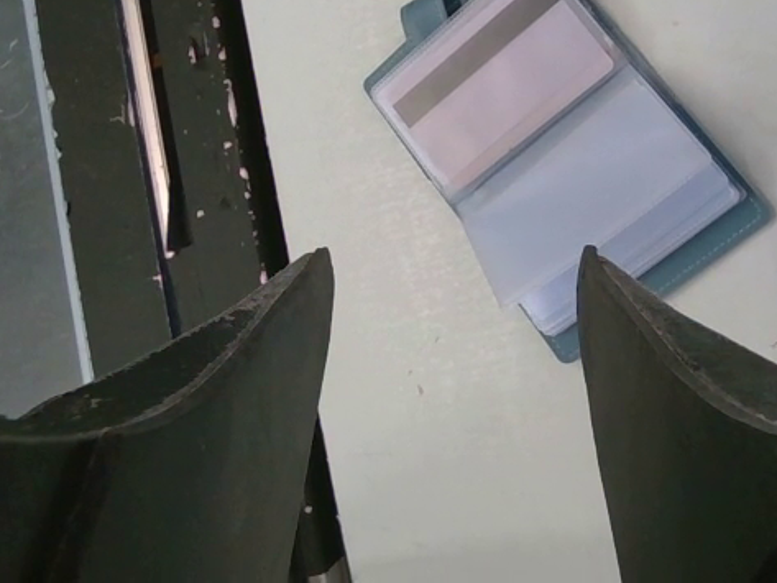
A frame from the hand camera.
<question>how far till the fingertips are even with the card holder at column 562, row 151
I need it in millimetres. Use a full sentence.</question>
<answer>The along-axis distance from the fingertips to the card holder at column 562, row 151 works out to 115 mm.</answer>
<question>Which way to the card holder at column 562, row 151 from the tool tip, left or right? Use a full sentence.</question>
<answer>Aligning the TCP with the card holder at column 562, row 151 requires a shift to the right.</answer>
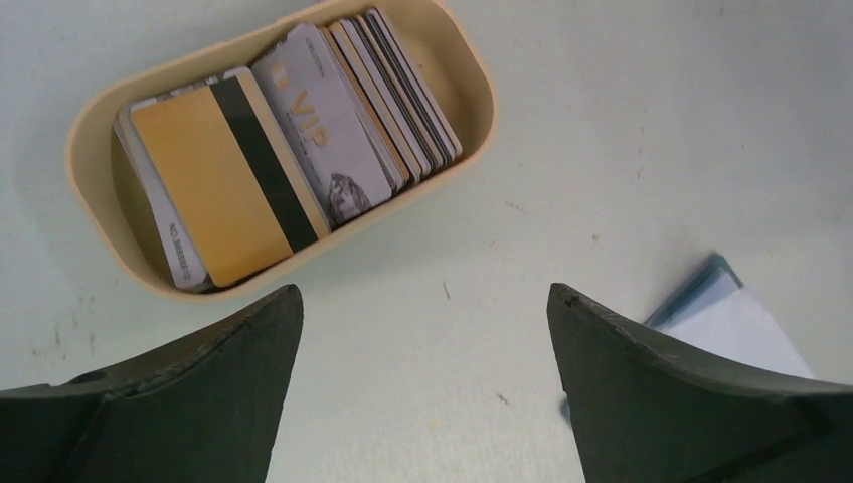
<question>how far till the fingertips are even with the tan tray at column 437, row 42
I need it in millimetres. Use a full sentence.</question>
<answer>The along-axis distance from the fingertips to the tan tray at column 437, row 42 works out to 153 mm.</answer>
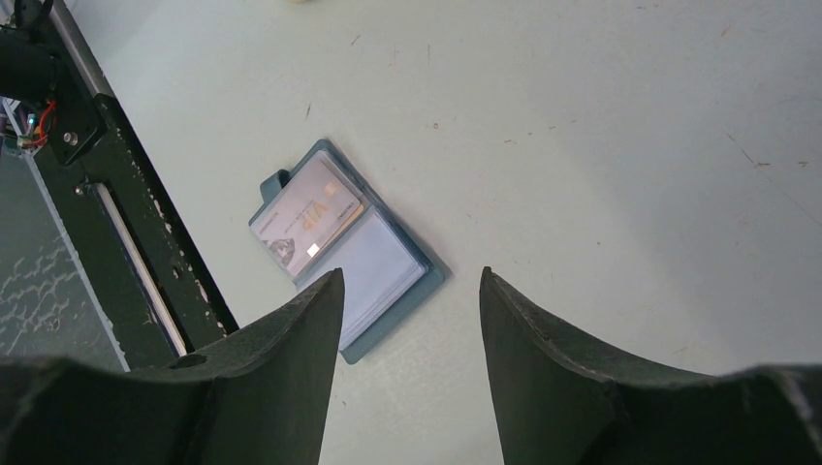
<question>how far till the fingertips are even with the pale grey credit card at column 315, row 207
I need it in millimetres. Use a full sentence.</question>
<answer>The along-axis distance from the fingertips to the pale grey credit card at column 315, row 207 works out to 148 mm.</answer>
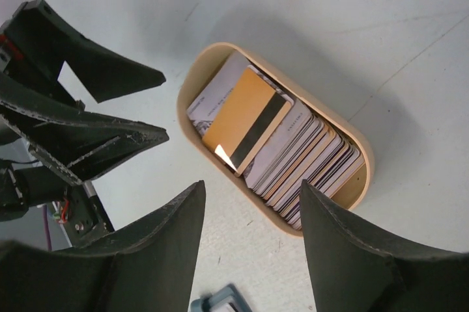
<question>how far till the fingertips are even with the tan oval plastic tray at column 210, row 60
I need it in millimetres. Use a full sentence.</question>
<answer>The along-axis distance from the fingertips to the tan oval plastic tray at column 210, row 60 works out to 152 mm.</answer>
